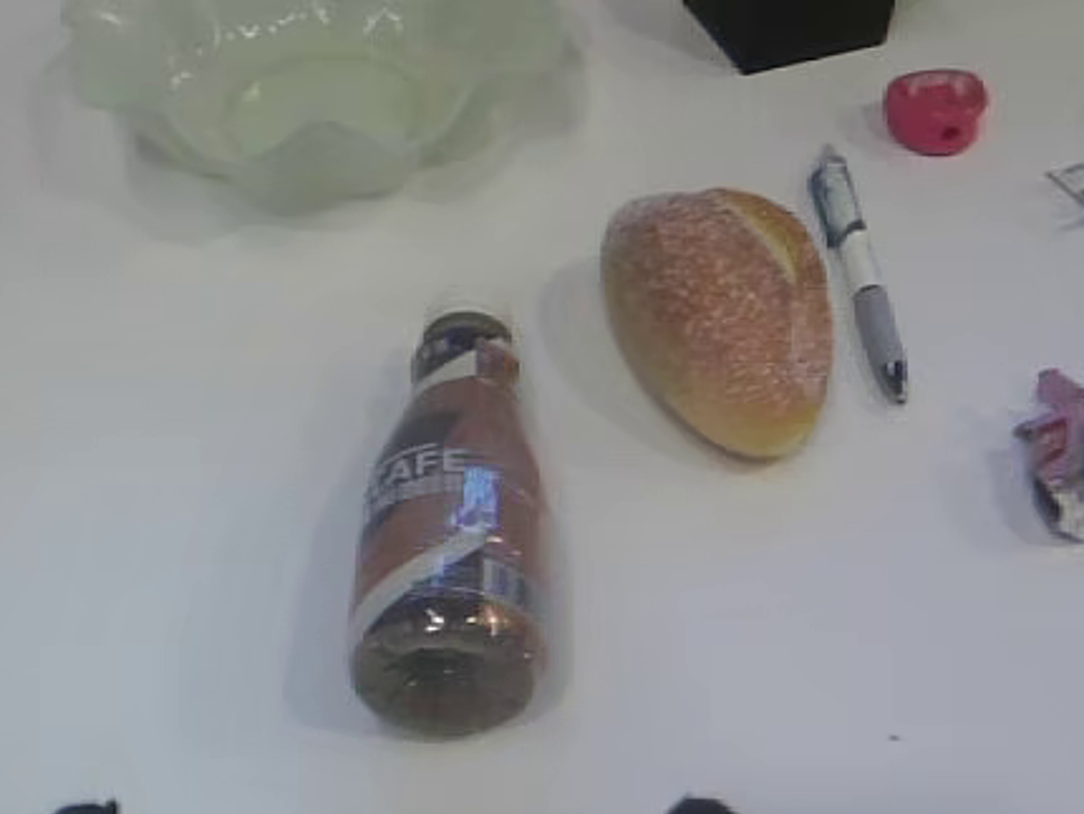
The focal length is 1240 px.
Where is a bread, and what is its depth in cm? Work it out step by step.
Location: (712, 275)
Opposite edges: (717, 190), (717, 444)
Size in the image = 444 − 190 = 254 px
Actual size ≈ 8.9 cm
Depth = focal length × actual size / size in the image = 1240 × 8.9 / 254 = 43.4 cm
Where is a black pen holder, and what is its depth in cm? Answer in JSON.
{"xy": [780, 44], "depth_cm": 56.9}
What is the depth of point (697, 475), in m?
0.432
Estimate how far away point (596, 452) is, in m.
0.442
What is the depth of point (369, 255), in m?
0.515
